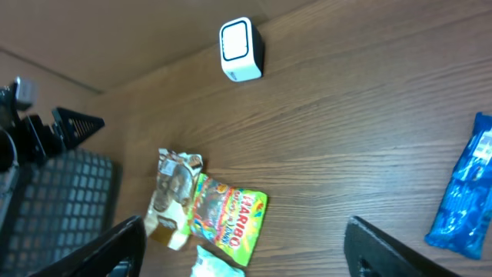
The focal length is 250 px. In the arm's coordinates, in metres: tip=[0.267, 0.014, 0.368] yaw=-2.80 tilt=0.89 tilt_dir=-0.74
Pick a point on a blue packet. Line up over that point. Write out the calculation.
Blue packet: pixel (458, 230)
Spot straight below the gripper: (362, 224)
Error right in the image: about 0.118 m
Error up in the image: about -0.007 m
Image right, in the arm's axes = (cos(yaw), sin(yaw)) = (cos(-2.80), sin(-2.80)) = (-0.942, -0.335)
Image up, in the arm's axes = (-sin(yaw), cos(yaw)) = (0.335, -0.942)
Move = error right * image right + error up * image up = 0.118 * (-0.942, -0.335) + (-0.007) * (0.335, -0.942) = (-0.114, -0.033) m
Target = tip + move = (0.267, 0.014) + (-0.114, -0.033) = (0.153, -0.019) m
Length of the move = sqrt((-0.114)^2 + (-0.033)^2) = 0.119 m
Already lined up (within 0.02 m)? 0.119 >= 0.02, so no
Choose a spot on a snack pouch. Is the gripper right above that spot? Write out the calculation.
Snack pouch: pixel (226, 215)
Spot straight below the gripper: (362, 224)
Error right in the image: about -0.255 m
Error up in the image: about 0.017 m
Image right, in the arm's axes = (cos(yaw), sin(yaw)) = (cos(-2.80), sin(-2.80)) = (-0.942, -0.335)
Image up, in the arm's axes = (-sin(yaw), cos(yaw)) = (0.335, -0.942)
Move = error right * image right + error up * image up = -0.255 * (-0.942, -0.335) + 0.017 * (0.335, -0.942) = (0.246, 0.069) m
Target = tip + move = (0.267, 0.014) + (0.246, 0.069) = (0.513, 0.083) m
Length of the move = sqrt(0.246^2 + 0.069^2) = 0.255 m
Lined up (within 0.02 m)? 0.255 >= 0.02, so no
